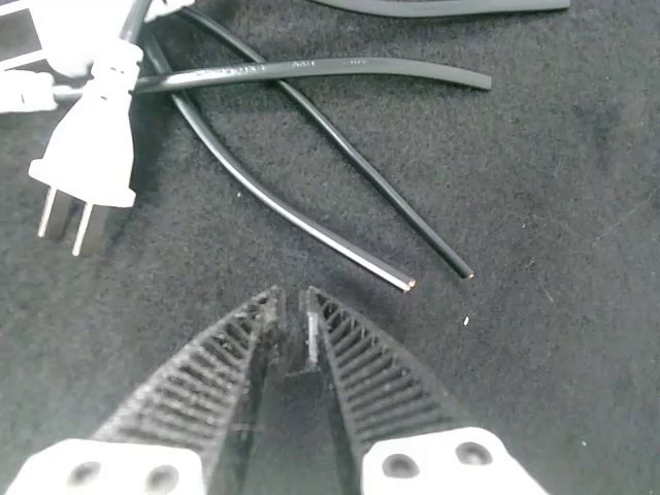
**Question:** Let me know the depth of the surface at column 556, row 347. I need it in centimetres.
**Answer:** Approximately 14.9 cm.

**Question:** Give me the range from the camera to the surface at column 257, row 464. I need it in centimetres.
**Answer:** Approximately 13.0 cm.

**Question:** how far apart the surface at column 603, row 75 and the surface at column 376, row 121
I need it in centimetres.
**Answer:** Approximately 8.3 cm.

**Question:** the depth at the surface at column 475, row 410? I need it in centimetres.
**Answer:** Approximately 14.3 cm.

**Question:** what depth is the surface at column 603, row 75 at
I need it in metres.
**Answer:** Approximately 0.160 m.

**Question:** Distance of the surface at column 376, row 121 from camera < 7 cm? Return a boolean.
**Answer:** False

